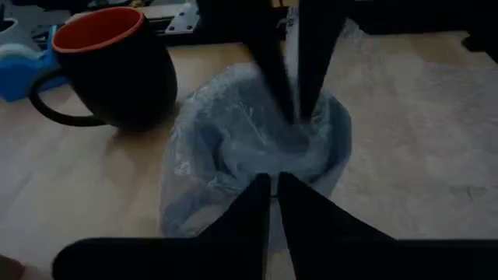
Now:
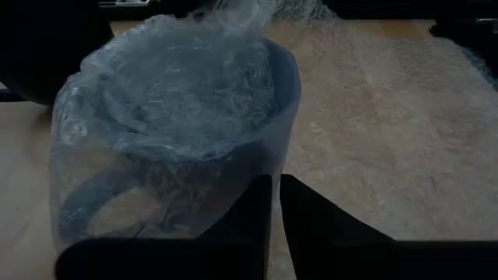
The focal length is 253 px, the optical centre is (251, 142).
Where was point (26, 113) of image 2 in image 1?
[103, 133]
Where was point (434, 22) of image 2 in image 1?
[467, 34]
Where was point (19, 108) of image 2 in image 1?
[96, 129]
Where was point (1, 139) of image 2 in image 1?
[88, 156]
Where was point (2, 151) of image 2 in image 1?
[90, 166]
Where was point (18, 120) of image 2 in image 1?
[97, 140]
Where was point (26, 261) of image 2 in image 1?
hidden
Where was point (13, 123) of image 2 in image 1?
[94, 142]
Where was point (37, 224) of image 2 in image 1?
[127, 226]
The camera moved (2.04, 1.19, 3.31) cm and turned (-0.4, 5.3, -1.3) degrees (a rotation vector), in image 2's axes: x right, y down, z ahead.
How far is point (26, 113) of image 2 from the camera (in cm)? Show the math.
Same point in image 1: (103, 133)
Lens distortion: small
Without the rotation = (103, 133) rotated by (0.4, -5.3, 1.3) degrees = (70, 127)
Shift in x = 70 - 26 = 44 px
Pixels from centre = 70 - 251 = -181 px
Depth = (focal length * move right - pixels from centre * move ahead) / shift = (253 * 2.04 - (-181) * 3.31) / 44 = (516.12 - (-599.11)) / 44 = 1115.23 / 44 = 25.3 cm
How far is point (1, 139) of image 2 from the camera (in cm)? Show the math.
Same point in image 1: (88, 156)
Lens distortion: small
Without the rotation = (88, 156) rotated by (0.4, -5.3, 1.3) degrees = (52, 151)
Shift in x = 52 - 1 = 51 px
Pixels from centre = 52 - 251 = -199 px
Depth = (focal length * move right - pixels from centre * move ahead) / shift = (253 * 2.04 - (-199) * 3.31) / 51 = (516.12 - (-658.69)) / 51 = 1174.81 / 51 = 23.0 cm
